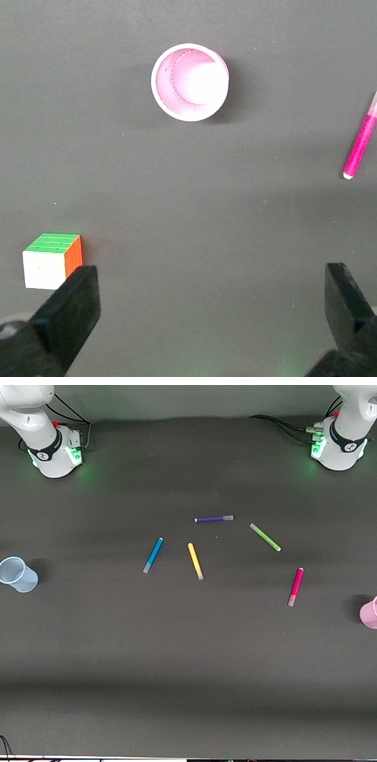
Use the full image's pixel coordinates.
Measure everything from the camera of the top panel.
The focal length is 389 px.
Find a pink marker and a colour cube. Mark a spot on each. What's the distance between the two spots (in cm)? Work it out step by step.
Pink marker: at (365, 135), depth ~ 55.3 cm
Colour cube: at (52, 260), depth ~ 55.7 cm
Gap in the image plane ~ 48.5 cm
Depth gap = 55.7 - 55.3 = 0.4 cm
Total distance = sqrt(gap in the image plane**2 + depth gap**2) = sqrt(48.5**2 + 0.4**2) = 48.5 cm
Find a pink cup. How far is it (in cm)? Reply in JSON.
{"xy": [190, 83], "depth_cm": 54.1}
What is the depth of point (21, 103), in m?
0.563
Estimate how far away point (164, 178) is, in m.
0.584
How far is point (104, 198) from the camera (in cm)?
59.4
